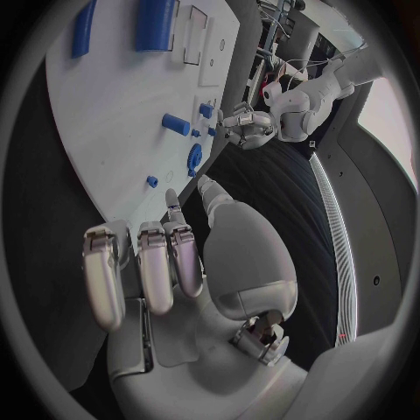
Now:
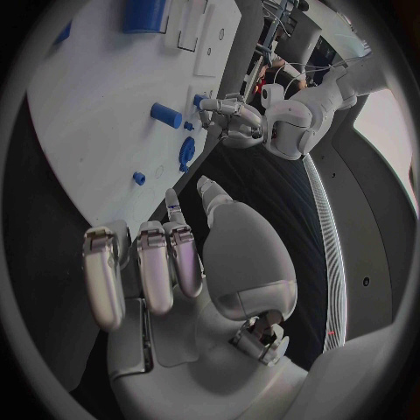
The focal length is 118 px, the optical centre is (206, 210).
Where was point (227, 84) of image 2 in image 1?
[230, 91]
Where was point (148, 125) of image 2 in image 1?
[159, 133]
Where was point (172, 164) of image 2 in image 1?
[181, 169]
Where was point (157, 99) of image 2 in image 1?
[167, 110]
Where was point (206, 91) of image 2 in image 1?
[211, 100]
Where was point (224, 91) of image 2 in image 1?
[227, 98]
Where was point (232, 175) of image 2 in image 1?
[239, 179]
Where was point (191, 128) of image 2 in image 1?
[198, 135]
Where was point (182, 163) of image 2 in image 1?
[190, 168]
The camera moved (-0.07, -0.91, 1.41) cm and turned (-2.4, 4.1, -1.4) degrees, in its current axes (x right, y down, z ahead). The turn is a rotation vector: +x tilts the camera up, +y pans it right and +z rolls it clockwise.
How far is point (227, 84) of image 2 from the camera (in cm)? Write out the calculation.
Same point in image 1: (230, 91)
Lens distortion: too large to triangulate
Estimated depth ≈ 32.5 cm
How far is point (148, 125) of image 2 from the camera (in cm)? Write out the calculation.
Same point in image 1: (159, 133)
Lens distortion: too large to triangulate
Estimated depth ≈ 12.3 cm
